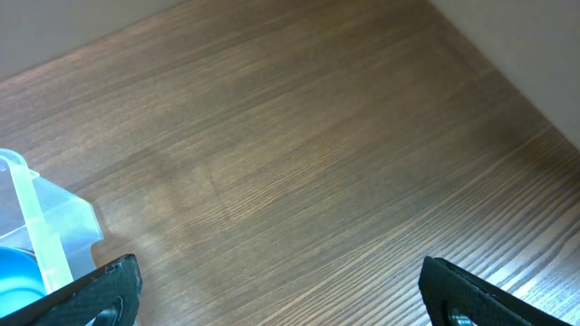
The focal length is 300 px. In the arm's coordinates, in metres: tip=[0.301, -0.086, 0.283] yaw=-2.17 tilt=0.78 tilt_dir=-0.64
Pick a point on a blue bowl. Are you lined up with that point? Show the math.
Blue bowl: at (23, 290)
Going straight down, the gripper lands at: (278, 268)
Offset right in the picture ≈ -0.281 m
Offset up in the picture ≈ -0.026 m
Picture right, in the arm's axes = (cos(yaw), sin(yaw)) = (cos(-2.17), sin(-2.17)) = (-0.564, -0.826)
Picture up, in the arm's axes = (-sin(yaw), cos(yaw)) = (0.826, -0.564)
Move = offset right × picture right + offset up × picture up = -0.281 × (-0.564, -0.826) + (-0.026) × (0.826, -0.564) = (0.137, 0.247) m
Target = tip + move = (0.301, -0.086) + (0.137, 0.247) = (0.438, 0.161) m
Length of the move = √(0.137² + 0.247²) = 0.282 m
Lined up (within 0.02 m)? 0.282 ≥ 0.02, so no
